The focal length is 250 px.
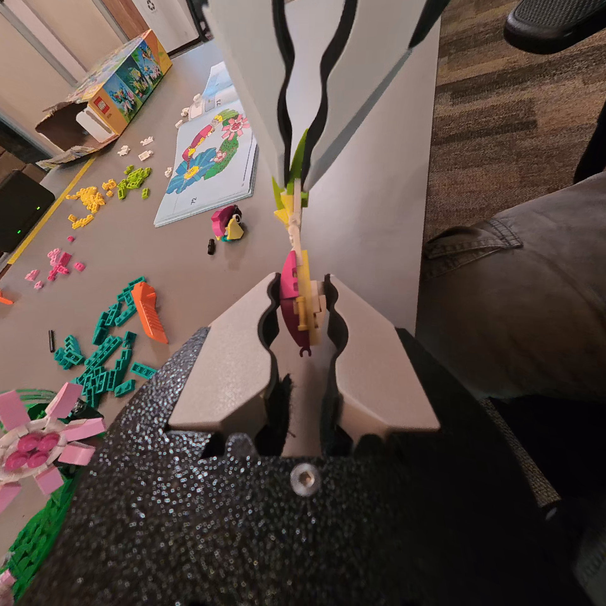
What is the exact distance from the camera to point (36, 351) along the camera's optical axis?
26.5 cm

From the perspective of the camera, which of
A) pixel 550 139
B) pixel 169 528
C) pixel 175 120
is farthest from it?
pixel 550 139

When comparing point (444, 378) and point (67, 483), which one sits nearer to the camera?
point (444, 378)

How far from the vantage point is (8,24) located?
2.671 meters

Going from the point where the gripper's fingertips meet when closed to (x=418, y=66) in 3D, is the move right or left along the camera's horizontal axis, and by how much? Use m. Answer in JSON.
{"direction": "right", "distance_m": 0.112}

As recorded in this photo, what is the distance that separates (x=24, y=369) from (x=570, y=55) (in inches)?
76.49

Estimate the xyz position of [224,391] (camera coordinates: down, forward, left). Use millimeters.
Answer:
(25, 71, 22)

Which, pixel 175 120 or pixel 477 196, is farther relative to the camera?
pixel 477 196

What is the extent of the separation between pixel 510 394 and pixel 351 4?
0.963ft

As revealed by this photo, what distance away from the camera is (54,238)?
0.380 metres

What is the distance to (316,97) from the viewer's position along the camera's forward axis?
290 millimetres

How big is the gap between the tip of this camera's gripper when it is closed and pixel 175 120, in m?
0.443

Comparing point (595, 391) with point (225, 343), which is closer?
point (225, 343)

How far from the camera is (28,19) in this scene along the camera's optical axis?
2748 mm

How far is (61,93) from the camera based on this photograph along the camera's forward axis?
3.081 meters

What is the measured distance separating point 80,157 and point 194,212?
0.405m

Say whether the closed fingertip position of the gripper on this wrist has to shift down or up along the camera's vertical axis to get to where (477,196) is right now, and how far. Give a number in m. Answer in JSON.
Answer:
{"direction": "up", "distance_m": 0.375}

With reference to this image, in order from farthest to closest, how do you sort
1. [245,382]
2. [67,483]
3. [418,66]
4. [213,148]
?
1. [213,148]
2. [418,66]
3. [67,483]
4. [245,382]

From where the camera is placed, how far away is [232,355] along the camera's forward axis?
0.083m

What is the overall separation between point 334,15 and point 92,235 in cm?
46.8

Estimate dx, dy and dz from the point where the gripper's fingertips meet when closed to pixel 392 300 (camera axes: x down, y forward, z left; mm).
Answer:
(13, 1, -54)

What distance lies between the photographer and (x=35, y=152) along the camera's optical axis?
294.8cm

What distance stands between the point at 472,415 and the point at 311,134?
0.113 m

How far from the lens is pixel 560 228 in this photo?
0.657 feet

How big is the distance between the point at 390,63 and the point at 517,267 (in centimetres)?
19.1

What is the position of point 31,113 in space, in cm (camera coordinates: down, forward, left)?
(-213.7, 286.7, 306.7)

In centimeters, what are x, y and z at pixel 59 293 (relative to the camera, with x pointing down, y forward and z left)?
(-1.2, 30.3, 29.1)
